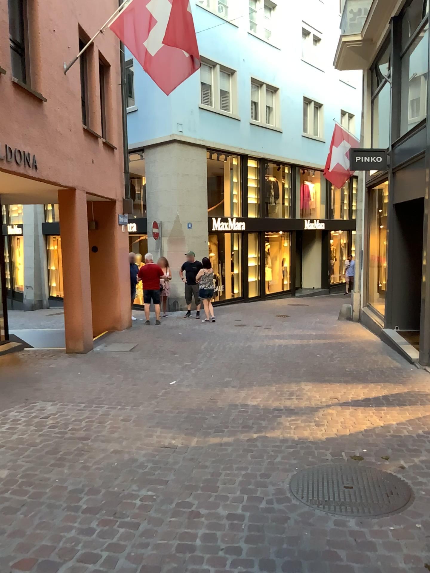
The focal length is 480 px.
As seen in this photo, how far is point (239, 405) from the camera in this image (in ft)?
15.2

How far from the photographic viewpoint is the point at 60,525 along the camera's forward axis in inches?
95.6

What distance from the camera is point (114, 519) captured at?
2500 mm

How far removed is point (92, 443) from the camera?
358 centimetres

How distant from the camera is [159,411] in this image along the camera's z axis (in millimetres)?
4426

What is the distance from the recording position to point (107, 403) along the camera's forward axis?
4.66 m

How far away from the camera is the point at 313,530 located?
238cm

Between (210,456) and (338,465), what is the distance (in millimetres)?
871

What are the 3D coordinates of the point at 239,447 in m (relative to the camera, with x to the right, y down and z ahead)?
(0.19, 1.24, 3.54)

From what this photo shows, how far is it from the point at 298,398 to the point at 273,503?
221cm

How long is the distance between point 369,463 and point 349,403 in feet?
4.71

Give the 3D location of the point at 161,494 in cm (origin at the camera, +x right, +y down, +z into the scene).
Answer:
(-31, 125, 278)

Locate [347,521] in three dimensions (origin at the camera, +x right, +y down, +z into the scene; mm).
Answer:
(684, 1242, 2461)

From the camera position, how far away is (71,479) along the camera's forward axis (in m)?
2.96

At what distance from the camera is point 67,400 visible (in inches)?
185
